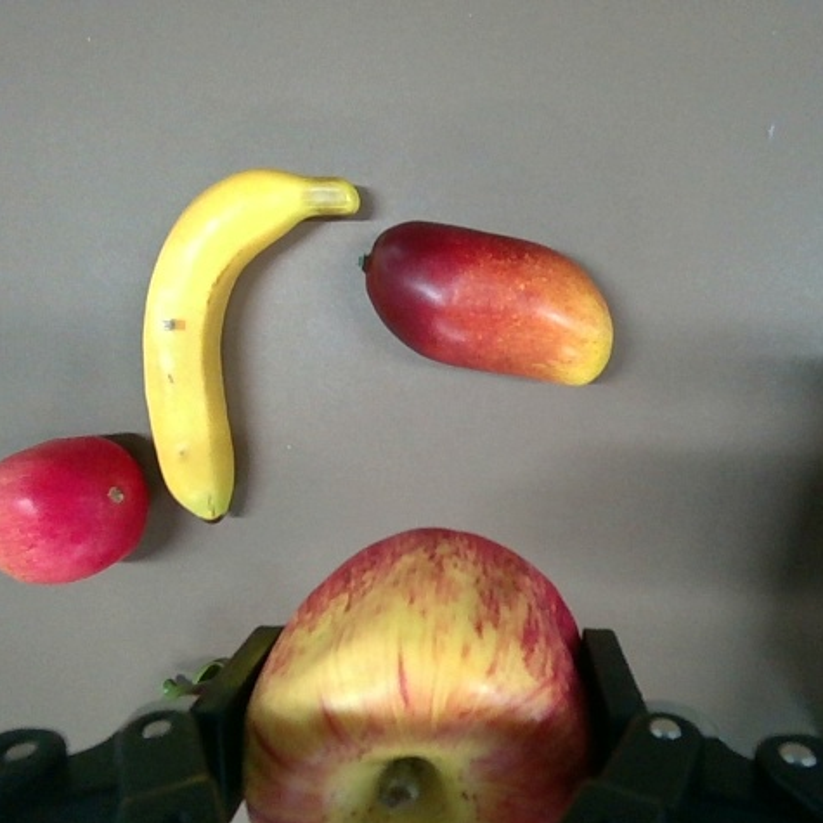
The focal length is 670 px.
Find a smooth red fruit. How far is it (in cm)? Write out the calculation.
Pixel: (56, 510)
Edge pixels: (36, 445), (86, 578)
Span in pixels = sqrt((86 - 36)^2 + (578 - 445)^2) = 142 px
Physical span ≈ 7.1 cm
Distance from the camera = focal length * physical span / span in pixels = 670 * 7.1 / 142 = 33.5 cm
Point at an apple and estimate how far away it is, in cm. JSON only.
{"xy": [418, 686], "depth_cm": 11.0}
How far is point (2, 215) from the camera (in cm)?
36.7
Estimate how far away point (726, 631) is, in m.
0.364
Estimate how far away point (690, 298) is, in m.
0.338
